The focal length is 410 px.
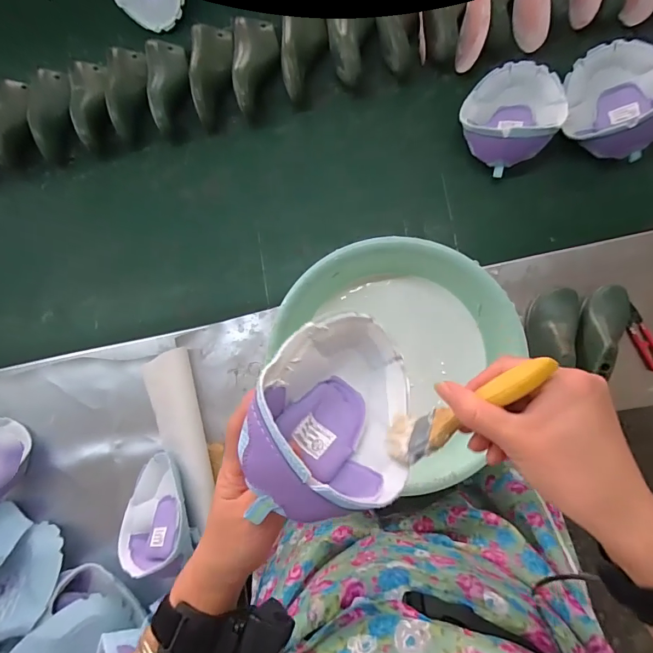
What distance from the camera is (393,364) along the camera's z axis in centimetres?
37.6

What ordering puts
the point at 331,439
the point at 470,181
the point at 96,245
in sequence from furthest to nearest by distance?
the point at 96,245, the point at 470,181, the point at 331,439

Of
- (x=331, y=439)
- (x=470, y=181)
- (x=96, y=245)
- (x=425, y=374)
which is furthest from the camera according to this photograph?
(x=96, y=245)

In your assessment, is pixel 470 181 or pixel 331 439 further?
pixel 470 181

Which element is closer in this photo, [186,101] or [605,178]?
[605,178]

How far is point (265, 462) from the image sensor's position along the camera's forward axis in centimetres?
25.9

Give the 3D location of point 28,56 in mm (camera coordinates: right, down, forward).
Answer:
(-573, -520, 784)

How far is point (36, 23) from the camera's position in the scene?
78.8 cm

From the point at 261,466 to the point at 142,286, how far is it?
1.739 ft

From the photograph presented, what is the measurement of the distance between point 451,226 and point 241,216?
343mm

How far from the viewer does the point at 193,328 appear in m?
0.66

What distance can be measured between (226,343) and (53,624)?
17.49 inches

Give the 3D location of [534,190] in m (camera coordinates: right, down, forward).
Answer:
(0.318, -0.207, 0.622)

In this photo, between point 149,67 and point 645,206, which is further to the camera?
point 149,67

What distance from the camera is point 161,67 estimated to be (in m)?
0.69

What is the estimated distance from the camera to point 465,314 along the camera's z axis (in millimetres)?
562

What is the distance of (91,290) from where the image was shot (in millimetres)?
727

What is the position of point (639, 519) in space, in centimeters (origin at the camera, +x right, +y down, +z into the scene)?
(16.8, 10.4, 21.8)

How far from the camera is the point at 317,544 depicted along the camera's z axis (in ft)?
1.56

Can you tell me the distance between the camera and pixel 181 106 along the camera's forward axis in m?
0.69

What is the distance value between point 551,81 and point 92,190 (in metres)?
0.77

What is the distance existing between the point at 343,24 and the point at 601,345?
0.61 m

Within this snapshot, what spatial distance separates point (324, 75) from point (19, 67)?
602 millimetres
